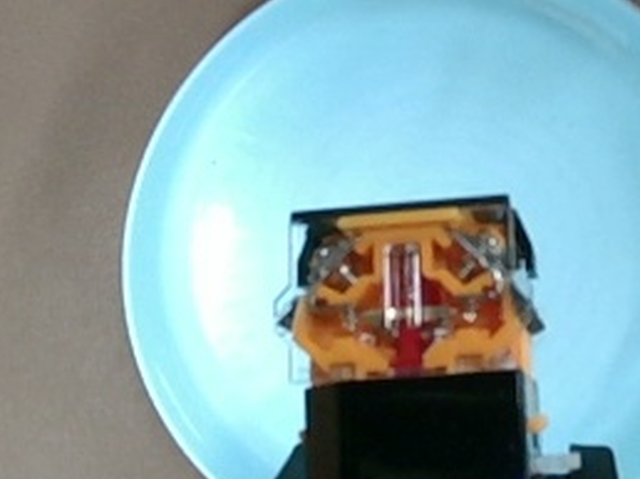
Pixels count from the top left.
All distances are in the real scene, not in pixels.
> The spot at pixel (271, 179) and the spot at pixel (355, 284): distance? Roughly is fine.
14 cm
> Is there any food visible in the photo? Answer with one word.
No
> In the actual world, the orange switch at (408, 304) is how far from the spot at pixel (236, 445)? Roughly is fine.
16 cm
> farther from camera: the orange switch at (408, 304) or the spot at pixel (405, 50)?
the spot at pixel (405, 50)
> What's the range from the camera to the spot at pixel (571, 16)? Roughly is fine.
27 cm
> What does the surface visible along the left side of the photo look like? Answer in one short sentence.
It is a plain, greyish-brown surface.
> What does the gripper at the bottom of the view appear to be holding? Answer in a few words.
A boxy orange and black mechanical part
